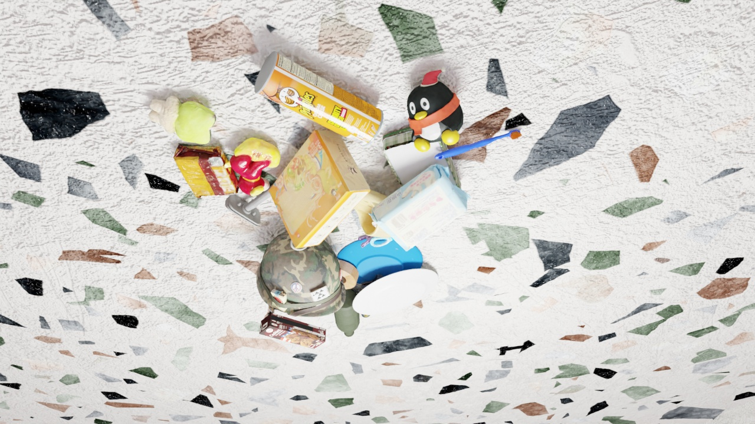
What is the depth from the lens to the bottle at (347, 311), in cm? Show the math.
Edges: (346, 290), (352, 335)
Actual size parallel to the image plane ≈ 13.0 cm
Size in pixels = sqrt((352 - 346)^2 + (335 - 290)^2) = 45 px
Focal length ≈ 540 px
Distance = focal length * actual size / size in pixels = 540 * 13.0 / 45 = 156.0 cm
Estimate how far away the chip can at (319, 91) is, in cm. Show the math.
Edges: (260, 69), (379, 129)
Actual size parallel to the image plane ≈ 22.9 cm
Size in pixels = sqrt((379 - 260)^2 + (129 - 69)^2) = 133 px
Distance = focal length * actual size / size in pixels = 540 * 22.9 / 133 = 93.0 cm
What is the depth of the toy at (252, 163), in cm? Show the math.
Edges: (265, 140), (242, 192)
Actual size parallel to the image plane ≈ 11.1 cm
Size in pixels = sqrt((265 - 242)^2 + (192 - 140)^2) = 57 px
Distance = focal length * actual size / size in pixels = 540 * 11.1 / 57 = 105.2 cm
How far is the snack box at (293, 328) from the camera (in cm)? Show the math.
Edges: (260, 322), (324, 341)
Actual size parallel to the image plane ≈ 15.1 cm
Size in pixels = sqrt((324 - 260)^2 + (341 - 322)^2) = 67 px
Distance = focal length * actual size / size in pixels = 540 * 15.1 / 67 = 121.7 cm
